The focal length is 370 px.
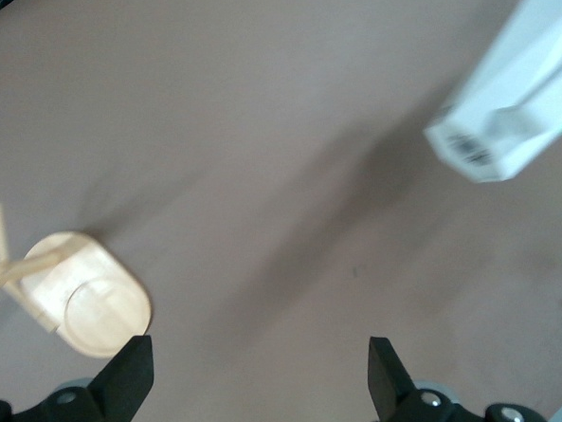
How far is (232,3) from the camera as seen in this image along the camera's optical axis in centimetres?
61.8

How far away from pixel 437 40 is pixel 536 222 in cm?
40.4

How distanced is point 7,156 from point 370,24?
0.639 metres

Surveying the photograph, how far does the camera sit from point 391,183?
0.667 m

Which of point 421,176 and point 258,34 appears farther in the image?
point 421,176

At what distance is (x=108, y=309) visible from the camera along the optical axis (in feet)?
1.912

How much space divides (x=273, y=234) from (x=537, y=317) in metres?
0.564

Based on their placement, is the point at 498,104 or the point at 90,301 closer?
the point at 498,104

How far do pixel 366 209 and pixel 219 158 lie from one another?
27.3 cm

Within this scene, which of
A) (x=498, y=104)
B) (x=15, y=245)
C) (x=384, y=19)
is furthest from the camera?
(x=384, y=19)

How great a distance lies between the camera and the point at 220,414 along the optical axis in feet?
2.048

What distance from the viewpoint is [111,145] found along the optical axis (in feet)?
1.937

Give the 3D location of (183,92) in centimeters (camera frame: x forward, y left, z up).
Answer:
(60.7, 16.0, 19.4)

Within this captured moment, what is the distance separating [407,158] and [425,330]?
0.323 metres

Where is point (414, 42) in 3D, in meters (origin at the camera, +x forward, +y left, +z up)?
(0.671, -0.244, 0.307)

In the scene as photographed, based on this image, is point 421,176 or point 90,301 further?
point 421,176

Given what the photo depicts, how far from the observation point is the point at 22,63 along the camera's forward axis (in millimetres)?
569

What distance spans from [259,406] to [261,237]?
0.298 meters

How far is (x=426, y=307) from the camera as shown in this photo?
0.681 m

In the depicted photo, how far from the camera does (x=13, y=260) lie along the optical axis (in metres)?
0.570

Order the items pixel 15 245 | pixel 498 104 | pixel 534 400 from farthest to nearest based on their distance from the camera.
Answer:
1. pixel 534 400
2. pixel 15 245
3. pixel 498 104

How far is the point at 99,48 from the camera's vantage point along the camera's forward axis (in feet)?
1.922

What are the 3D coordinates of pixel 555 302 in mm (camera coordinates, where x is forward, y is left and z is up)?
(730, -557, -185)
